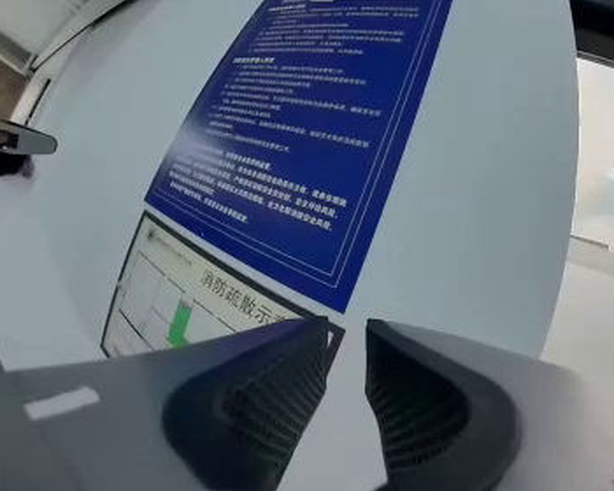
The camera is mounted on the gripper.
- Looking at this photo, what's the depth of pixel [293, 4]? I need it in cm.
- 28.7 cm
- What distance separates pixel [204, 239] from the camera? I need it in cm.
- 27.5 cm
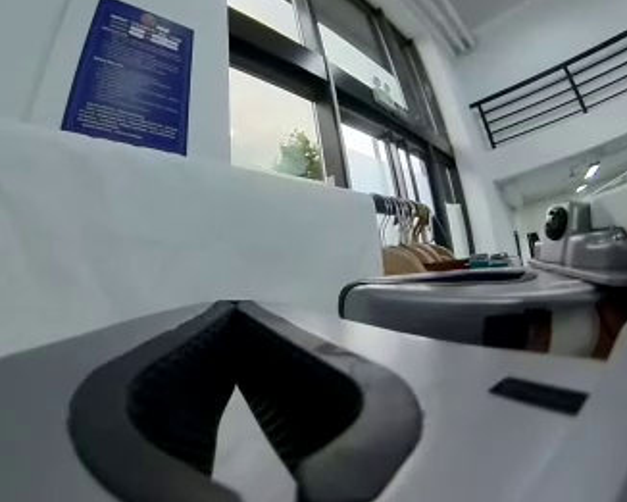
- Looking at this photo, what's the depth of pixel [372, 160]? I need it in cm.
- 211.2 cm
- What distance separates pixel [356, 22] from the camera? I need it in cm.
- 281.0 cm
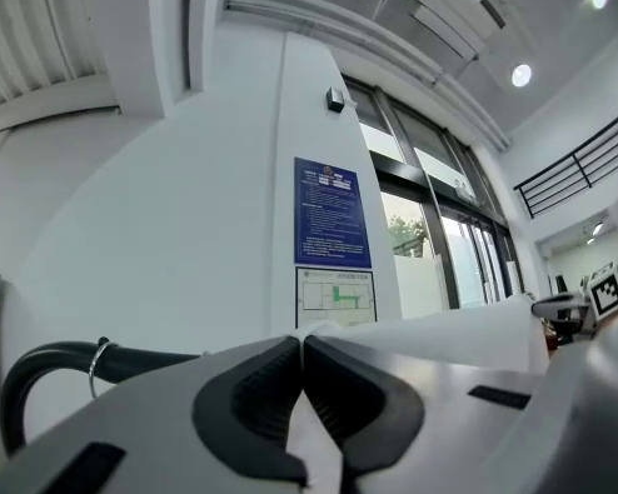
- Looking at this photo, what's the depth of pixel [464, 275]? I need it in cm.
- 154.8 cm
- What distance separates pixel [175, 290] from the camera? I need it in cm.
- 44.4 cm
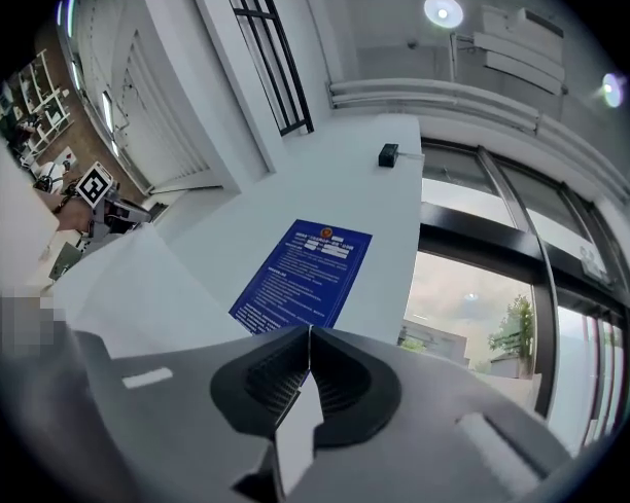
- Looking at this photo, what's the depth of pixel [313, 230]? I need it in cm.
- 54.6 cm
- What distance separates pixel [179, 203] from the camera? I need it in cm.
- 139.5 cm
